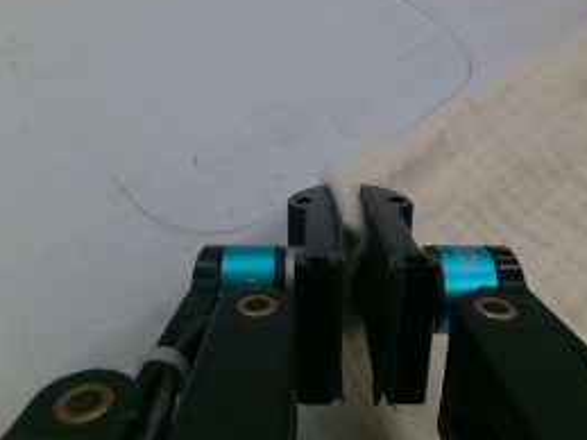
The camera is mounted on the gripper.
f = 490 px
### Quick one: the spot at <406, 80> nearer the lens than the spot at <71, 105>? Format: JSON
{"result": false}

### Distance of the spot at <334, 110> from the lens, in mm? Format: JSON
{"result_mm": 170}

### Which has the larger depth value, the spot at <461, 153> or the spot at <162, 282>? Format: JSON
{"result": "spot at <461, 153>"}

